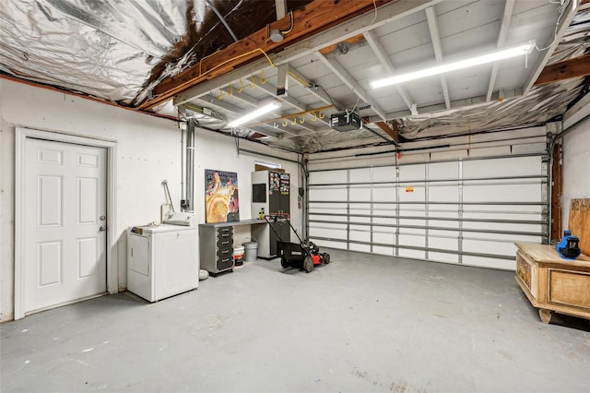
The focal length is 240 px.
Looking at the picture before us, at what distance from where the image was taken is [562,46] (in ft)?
7.59

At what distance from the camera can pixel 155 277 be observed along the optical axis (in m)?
3.26

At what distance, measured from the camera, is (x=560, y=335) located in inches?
98.3

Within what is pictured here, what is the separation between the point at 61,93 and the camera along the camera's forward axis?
3.13m

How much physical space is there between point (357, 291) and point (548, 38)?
136 inches

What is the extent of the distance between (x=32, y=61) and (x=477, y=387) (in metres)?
4.89

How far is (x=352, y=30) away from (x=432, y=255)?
519cm

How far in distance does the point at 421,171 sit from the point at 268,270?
4.14 m

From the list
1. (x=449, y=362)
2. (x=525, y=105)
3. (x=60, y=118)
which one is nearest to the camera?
(x=449, y=362)

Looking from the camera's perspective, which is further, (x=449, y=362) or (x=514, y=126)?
(x=514, y=126)

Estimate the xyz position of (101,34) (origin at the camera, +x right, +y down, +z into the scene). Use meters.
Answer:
(-1.69, -1.41, 2.14)

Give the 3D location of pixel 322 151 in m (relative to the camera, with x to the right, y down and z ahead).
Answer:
(0.81, -1.33, 7.28)

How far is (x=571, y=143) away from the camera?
4012mm

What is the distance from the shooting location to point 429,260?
5.54 metres

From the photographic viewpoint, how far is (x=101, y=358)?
2109mm

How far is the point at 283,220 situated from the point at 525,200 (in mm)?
4859

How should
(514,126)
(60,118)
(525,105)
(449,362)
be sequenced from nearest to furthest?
(449,362) → (60,118) → (525,105) → (514,126)

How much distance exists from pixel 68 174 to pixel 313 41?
3549 millimetres

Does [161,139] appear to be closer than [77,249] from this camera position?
No

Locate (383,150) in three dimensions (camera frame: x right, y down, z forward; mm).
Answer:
(2235, -1158, 6203)

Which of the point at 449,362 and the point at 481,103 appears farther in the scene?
the point at 481,103

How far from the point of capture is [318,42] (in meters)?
2.13

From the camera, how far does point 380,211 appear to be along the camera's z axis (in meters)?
6.23
